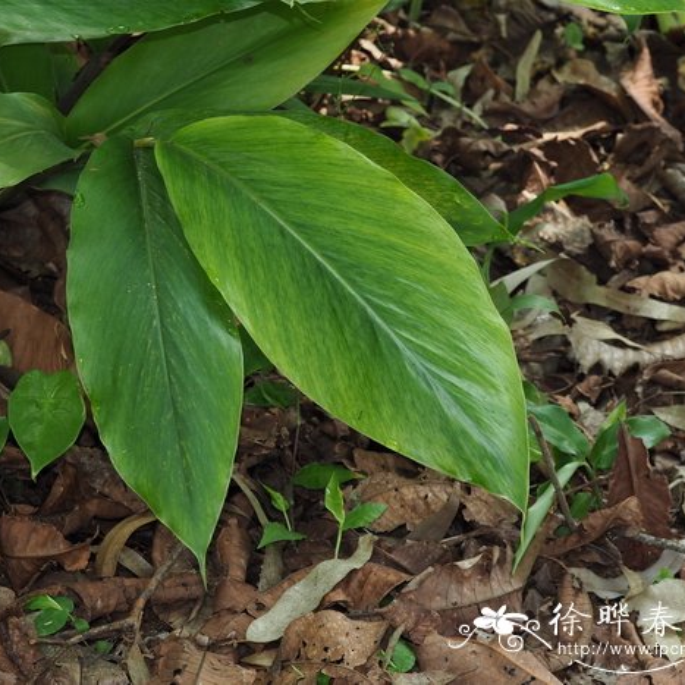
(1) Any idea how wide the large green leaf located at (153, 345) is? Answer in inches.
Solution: roughly 4 inches
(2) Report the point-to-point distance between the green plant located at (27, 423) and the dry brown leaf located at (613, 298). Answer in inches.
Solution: roughly 19 inches
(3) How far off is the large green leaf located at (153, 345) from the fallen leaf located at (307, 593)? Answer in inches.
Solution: roughly 7 inches
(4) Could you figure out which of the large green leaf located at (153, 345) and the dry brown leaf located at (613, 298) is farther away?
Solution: the dry brown leaf
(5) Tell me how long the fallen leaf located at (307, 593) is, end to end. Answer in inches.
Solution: roughly 4 inches
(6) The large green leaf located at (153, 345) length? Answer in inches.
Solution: roughly 10 inches
